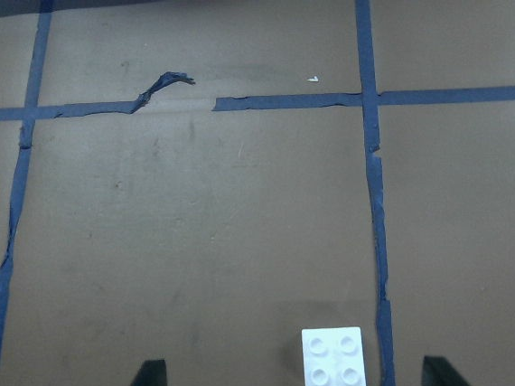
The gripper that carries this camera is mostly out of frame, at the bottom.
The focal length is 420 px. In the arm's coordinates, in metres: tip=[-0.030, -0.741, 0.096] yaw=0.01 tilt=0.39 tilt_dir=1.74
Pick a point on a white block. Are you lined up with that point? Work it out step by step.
White block: at (332, 350)
Where the gripper would land: (293, 357)
Error right in the picture: about 0.021 m
Error up in the picture: about 0.004 m
Picture right, in the arm's axes = (cos(yaw), sin(yaw)) = (cos(0.01), sin(0.01)) = (1.000, 0.010)
Picture up, in the arm's axes = (-sin(yaw), cos(yaw)) = (-0.010, 1.000)
Move = error right * picture right + error up * picture up = 0.021 * (1.000, 0.010) + 0.004 * (-0.010, 1.000) = (0.021, 0.004) m
New position = tip + move = (-0.030, -0.741) + (0.021, 0.004) = (-0.009, -0.737) m
Distance to move = sqrt(0.021^2 + 0.004^2) = 0.021 m
Lined up (within 0.02 m)? 0.021 >= 0.02, so no
